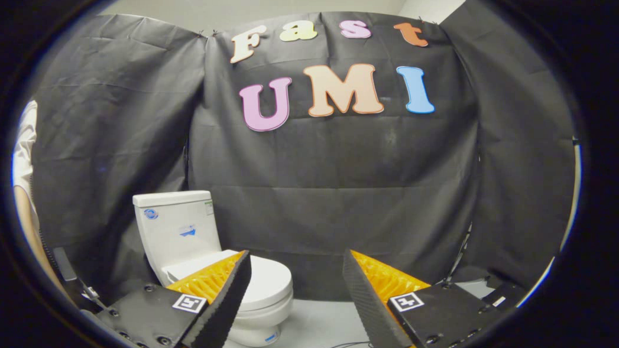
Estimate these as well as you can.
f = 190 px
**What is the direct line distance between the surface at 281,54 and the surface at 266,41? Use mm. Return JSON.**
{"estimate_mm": 188}

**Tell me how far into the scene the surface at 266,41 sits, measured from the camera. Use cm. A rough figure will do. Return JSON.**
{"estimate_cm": 86}

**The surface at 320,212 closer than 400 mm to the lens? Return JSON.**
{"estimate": false}

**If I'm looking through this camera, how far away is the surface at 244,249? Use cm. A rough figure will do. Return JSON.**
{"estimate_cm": 93}

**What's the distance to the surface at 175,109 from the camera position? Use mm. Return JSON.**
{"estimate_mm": 806}

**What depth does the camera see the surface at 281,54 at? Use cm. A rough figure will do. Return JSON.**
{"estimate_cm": 84}

